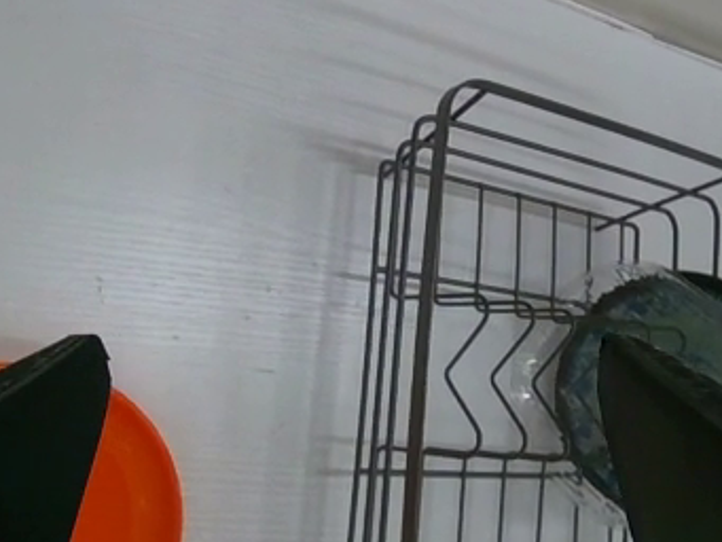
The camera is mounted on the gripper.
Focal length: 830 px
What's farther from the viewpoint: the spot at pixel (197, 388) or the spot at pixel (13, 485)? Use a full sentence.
Comparing the spot at pixel (13, 485) and the spot at pixel (197, 388), the more distant object is the spot at pixel (197, 388).
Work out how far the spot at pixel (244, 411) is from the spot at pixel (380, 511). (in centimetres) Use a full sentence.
Measured in 3D, the distance from the spot at pixel (244, 411) to the spot at pixel (380, 511) is 10.2cm.
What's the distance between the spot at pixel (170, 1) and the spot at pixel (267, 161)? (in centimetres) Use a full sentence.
A straight line from the spot at pixel (170, 1) to the spot at pixel (267, 161) would be 9.8cm long.
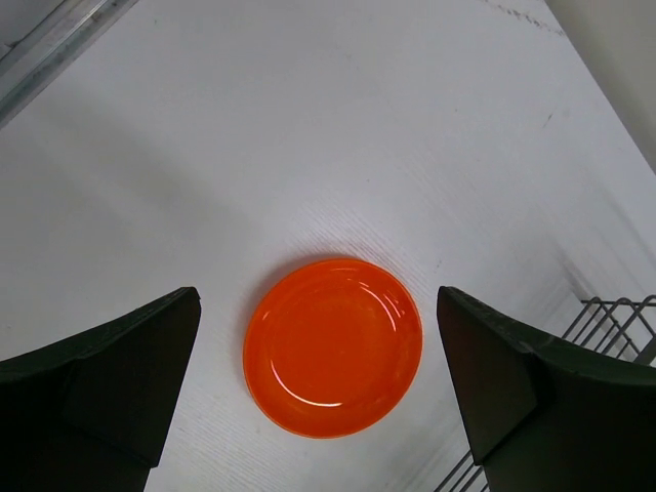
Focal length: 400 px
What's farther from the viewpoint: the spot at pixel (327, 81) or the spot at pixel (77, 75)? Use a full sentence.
Comparing the spot at pixel (77, 75) and the spot at pixel (327, 81), the more distant object is the spot at pixel (327, 81).
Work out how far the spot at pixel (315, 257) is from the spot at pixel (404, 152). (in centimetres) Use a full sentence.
Measured in 3D, the distance from the spot at pixel (315, 257) to the spot at pixel (404, 152) is 11.7cm.
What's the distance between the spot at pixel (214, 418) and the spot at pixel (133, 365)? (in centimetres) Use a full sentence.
A straight line from the spot at pixel (214, 418) to the spot at pixel (133, 365) would be 24.9cm long.
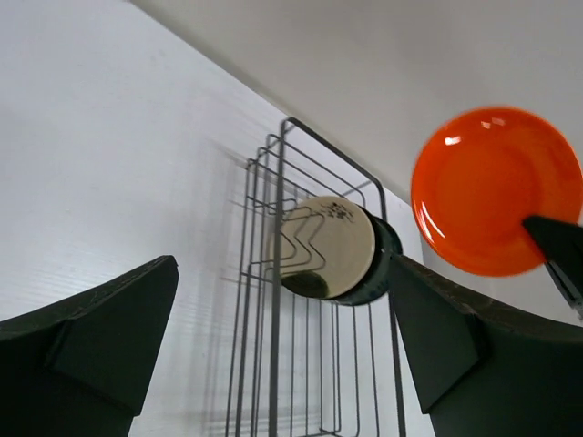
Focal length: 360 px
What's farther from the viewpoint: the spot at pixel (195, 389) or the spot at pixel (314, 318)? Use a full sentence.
Comparing the spot at pixel (314, 318) and the spot at pixel (195, 389), the more distant object is the spot at pixel (314, 318).
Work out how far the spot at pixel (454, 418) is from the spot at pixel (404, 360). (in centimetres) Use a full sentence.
Measured in 3D, the distance from the spot at pixel (454, 418) to the spot at pixel (404, 360) is 71.9cm.
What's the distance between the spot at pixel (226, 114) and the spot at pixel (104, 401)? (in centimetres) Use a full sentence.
A straight line from the spot at pixel (226, 114) to the spot at pixel (104, 401) would be 49.3cm long.
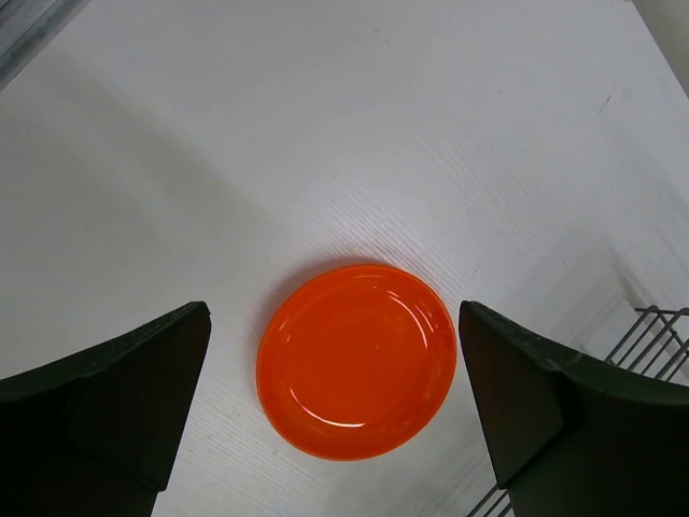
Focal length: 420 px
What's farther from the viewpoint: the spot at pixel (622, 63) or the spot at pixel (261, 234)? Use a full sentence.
Comparing the spot at pixel (261, 234) and the spot at pixel (622, 63), the more distant object is the spot at pixel (622, 63).
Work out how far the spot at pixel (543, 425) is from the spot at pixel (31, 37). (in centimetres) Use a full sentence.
Measured in 3D, the distance from the spot at pixel (543, 425) to the spot at pixel (31, 37) is 31.6cm.
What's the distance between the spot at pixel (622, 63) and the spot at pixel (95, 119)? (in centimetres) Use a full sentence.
A straight line from the spot at pixel (622, 63) to the spot at pixel (95, 119) would be 39.2cm long.
